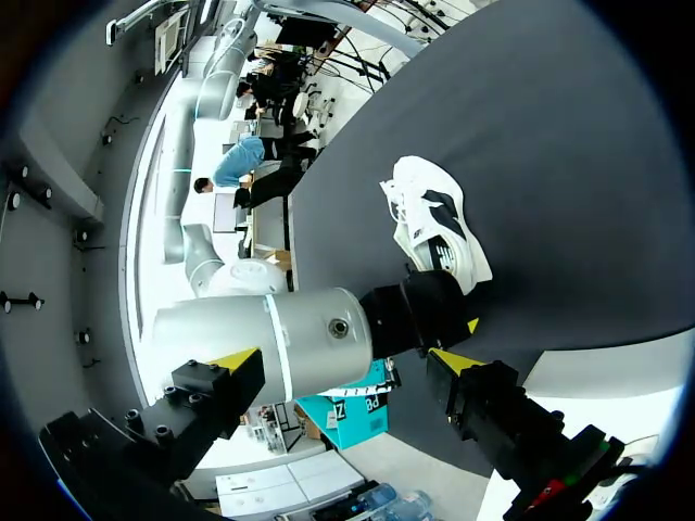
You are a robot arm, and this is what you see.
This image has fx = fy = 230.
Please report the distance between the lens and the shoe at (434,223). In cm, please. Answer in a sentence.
The camera sees the shoe at (434,223) at a depth of 31.4 cm.

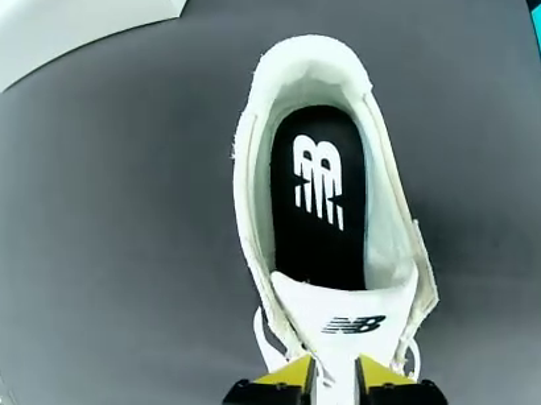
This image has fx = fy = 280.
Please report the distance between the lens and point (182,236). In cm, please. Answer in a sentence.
The camera sees point (182,236) at a depth of 21.9 cm.

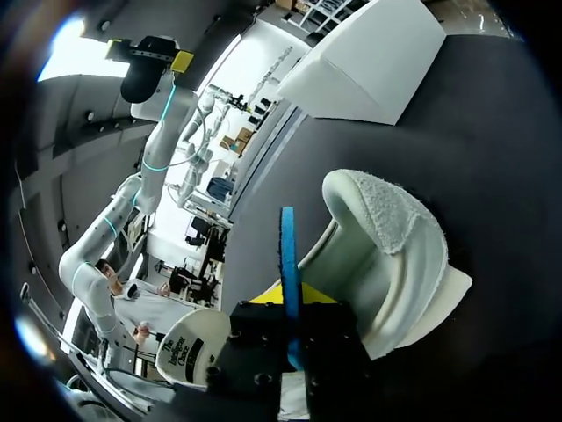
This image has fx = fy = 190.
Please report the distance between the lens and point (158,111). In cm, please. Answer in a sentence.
The camera sees point (158,111) at a depth of 29.3 cm.

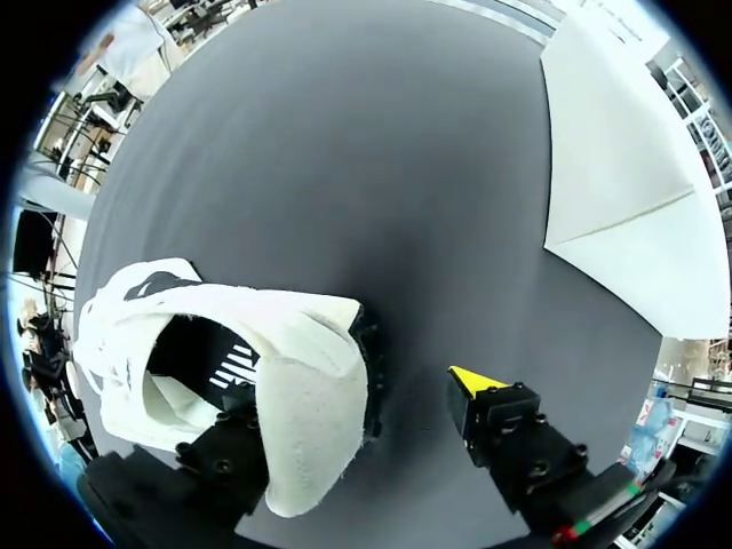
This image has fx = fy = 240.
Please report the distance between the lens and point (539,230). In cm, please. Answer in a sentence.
The camera sees point (539,230) at a depth of 16.3 cm.

